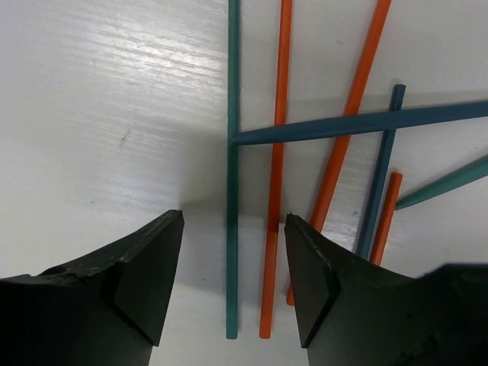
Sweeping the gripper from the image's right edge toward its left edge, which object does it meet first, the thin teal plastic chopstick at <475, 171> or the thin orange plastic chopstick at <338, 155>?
the thin teal plastic chopstick

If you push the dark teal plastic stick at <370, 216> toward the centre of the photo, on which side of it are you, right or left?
right

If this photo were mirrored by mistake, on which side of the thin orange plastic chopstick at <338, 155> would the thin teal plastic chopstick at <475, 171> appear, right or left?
left

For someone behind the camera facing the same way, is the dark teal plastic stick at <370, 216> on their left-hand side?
no

